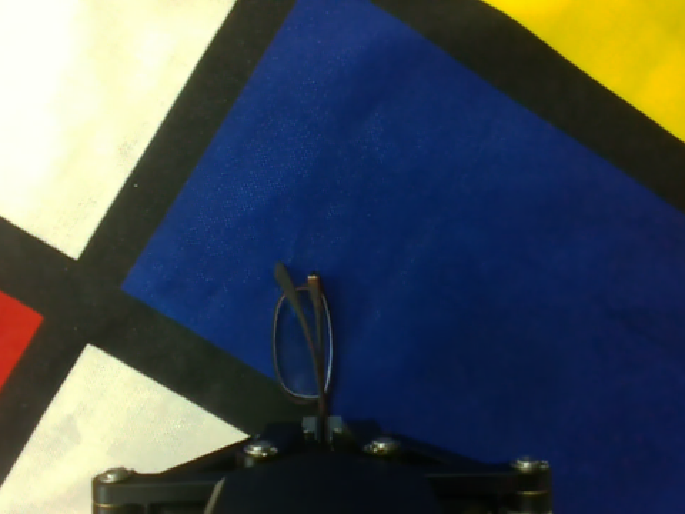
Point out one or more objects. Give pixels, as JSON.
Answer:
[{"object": "glasses", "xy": [303, 347]}]

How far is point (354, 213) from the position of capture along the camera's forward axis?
0.902ft

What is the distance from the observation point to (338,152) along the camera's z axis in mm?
272

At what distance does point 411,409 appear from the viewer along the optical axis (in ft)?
0.929

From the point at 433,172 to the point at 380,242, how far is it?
37mm

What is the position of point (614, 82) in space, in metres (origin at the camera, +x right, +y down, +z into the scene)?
(0.116, -0.075, 0.278)

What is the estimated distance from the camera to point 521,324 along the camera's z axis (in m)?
0.284

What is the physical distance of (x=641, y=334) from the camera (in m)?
0.288

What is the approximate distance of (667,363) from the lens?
290mm

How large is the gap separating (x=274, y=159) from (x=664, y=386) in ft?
0.653

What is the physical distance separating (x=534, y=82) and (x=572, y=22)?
0.097 ft

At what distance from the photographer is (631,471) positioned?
0.959 feet

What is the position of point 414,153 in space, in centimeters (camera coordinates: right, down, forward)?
(3.1, -4.4, 27.5)

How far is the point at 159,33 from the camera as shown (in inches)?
10.35

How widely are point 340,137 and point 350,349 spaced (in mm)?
91
